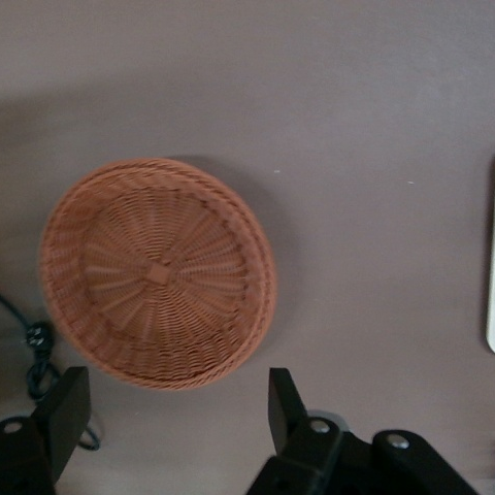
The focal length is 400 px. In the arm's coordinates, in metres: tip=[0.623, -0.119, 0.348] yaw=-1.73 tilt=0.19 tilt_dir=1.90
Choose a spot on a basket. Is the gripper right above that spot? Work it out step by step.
Basket: pixel (159, 281)
Going straight down, the gripper lands at: (242, 233)
Error right in the picture ≈ -0.110 m
Error up in the picture ≈ -0.073 m
Picture right, in the arm's axes = (cos(yaw), sin(yaw)) = (cos(-1.73), sin(-1.73)) = (-0.159, -0.987)
Picture up, in the arm's axes = (-sin(yaw), cos(yaw)) = (0.987, -0.159)
Move = error right · picture right + error up · picture up = -0.110 · (-0.159, -0.987) + (-0.073) · (0.987, -0.159) = (-0.055, 0.120) m
Goal = tip + move = (0.623, -0.119) + (-0.055, 0.120) = (0.568, 0.001) m
Length of the move = √((-0.055)² + 0.120²) = 0.132 m
Lined up (within 0.02 m)? 0.132 ≥ 0.02, so no
